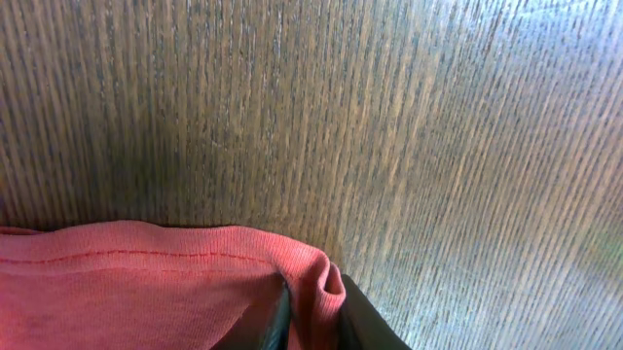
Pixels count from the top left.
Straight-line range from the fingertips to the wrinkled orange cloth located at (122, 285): 5.2cm.
